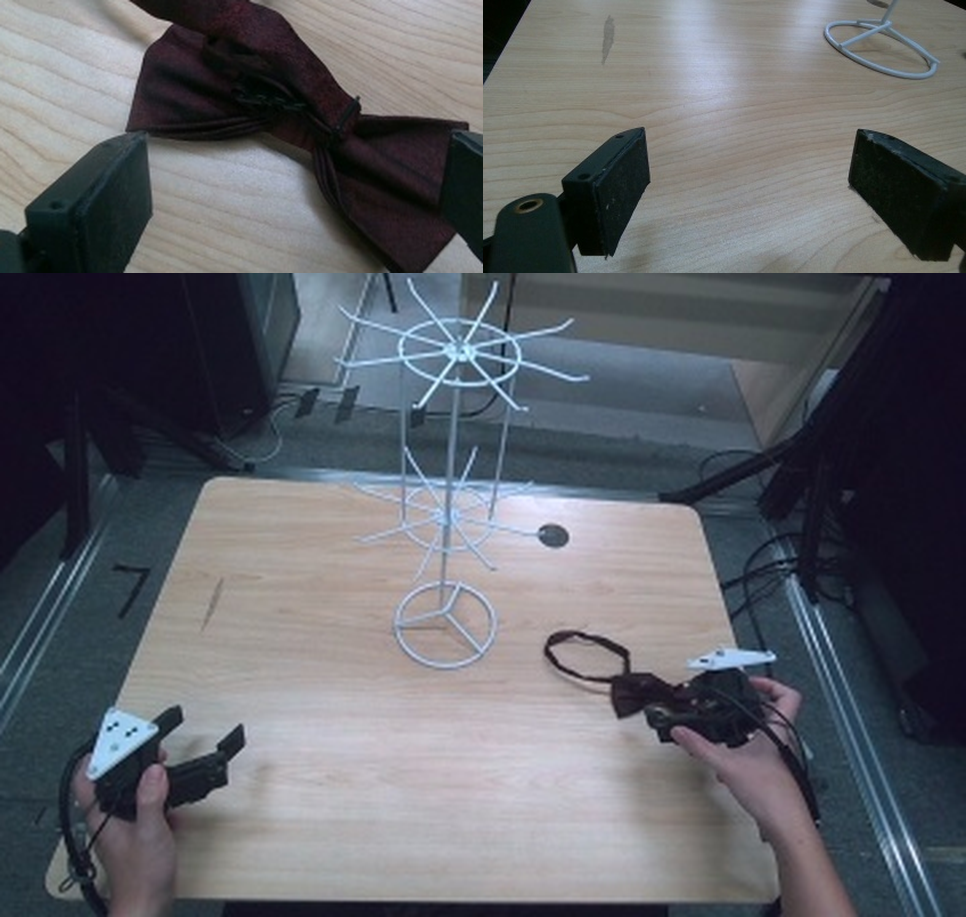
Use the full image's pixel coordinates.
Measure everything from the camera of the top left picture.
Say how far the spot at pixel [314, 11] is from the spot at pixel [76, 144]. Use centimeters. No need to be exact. I get 11 cm.
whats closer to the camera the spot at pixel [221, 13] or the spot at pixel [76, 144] The spot at pixel [221, 13] is closer to the camera.
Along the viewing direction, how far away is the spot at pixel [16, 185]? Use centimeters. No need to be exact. Its depth is about 14 cm.
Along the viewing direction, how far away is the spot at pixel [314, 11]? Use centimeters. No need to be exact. Somewhere near 16 cm.
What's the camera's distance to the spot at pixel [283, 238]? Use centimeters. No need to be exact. Estimated at 13 cm.
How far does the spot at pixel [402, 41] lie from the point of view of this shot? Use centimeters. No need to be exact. Roughly 15 cm from the viewpoint.
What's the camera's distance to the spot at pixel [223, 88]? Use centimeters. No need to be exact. I'd estimate 13 cm.
